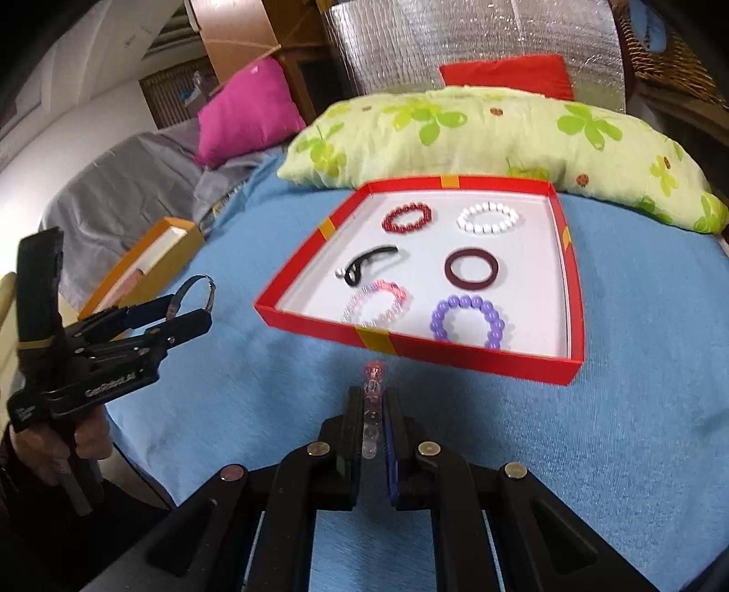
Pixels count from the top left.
The point at (390, 236) is how far from the camera? No need to be exact. Spell it out. thirty-one centimetres
Report the point-to-point distance between the point at (390, 236) and the point at (280, 284). No need to be exact. Spell it out. thirteen centimetres
Which object lies further away from the lens, the point at (578, 303) or the point at (238, 437)? the point at (238, 437)
Estimate how far from the lens the point at (596, 225) is. No need to be exact. Spell it out. twenty-four centimetres
The point at (280, 284) farther than the point at (535, 397) by? No need to be exact. Spell it out. twelve centimetres
From the camera, how far is the point at (541, 239)? No need to be exact. Spell it out. twenty-four centimetres
Now find how far the point at (535, 397) is from the point at (596, 225). No need to be exact. Spell it out. twenty-five centimetres
